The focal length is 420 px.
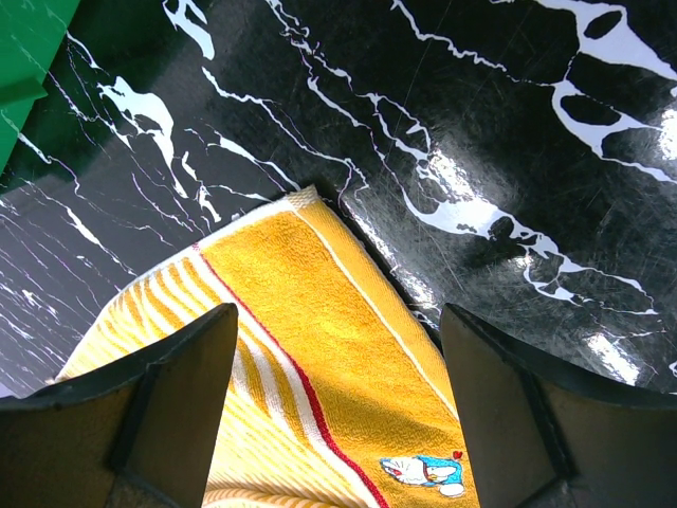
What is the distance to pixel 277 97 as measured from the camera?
14.4cm

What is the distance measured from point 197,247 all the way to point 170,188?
0.032 metres

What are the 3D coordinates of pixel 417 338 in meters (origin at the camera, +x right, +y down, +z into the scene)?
(0.033, 0.035, 0.183)

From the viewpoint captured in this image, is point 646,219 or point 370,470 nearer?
point 646,219

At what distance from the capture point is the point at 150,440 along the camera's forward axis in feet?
0.269

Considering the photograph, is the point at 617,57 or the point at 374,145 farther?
the point at 374,145

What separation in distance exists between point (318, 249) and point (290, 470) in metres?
0.271

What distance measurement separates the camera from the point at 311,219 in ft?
0.542

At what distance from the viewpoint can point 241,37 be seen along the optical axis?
136mm

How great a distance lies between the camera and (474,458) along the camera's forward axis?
0.113 m

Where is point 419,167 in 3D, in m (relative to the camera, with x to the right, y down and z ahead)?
(0.025, -0.030, 0.137)

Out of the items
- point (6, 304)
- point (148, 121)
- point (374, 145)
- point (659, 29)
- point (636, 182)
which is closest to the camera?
point (659, 29)

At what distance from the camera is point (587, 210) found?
4.80 inches

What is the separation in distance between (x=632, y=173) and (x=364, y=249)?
0.093 m

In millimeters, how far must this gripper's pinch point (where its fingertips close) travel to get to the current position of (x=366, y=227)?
36

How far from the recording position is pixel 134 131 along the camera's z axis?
18.6cm

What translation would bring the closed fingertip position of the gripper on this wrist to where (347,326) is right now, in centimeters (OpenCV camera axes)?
(0.4, 1.3, 4.8)

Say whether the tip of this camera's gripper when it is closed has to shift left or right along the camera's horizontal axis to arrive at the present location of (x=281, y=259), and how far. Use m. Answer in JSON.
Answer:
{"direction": "left", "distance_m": 0.026}

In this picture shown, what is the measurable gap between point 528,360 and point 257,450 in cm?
33.6

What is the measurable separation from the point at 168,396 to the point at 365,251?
9.8 centimetres

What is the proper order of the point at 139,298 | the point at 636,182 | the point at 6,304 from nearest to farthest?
the point at 636,182 < the point at 139,298 < the point at 6,304

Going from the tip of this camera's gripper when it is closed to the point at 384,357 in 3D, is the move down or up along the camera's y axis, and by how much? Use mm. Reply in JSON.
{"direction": "down", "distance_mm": 28}

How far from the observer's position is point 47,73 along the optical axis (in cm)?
18.8

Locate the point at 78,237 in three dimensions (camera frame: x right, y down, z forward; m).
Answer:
(-0.175, -0.014, 0.272)

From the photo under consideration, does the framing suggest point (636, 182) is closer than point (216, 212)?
Yes

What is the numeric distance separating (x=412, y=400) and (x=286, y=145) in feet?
0.457

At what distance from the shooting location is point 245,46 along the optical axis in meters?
0.137
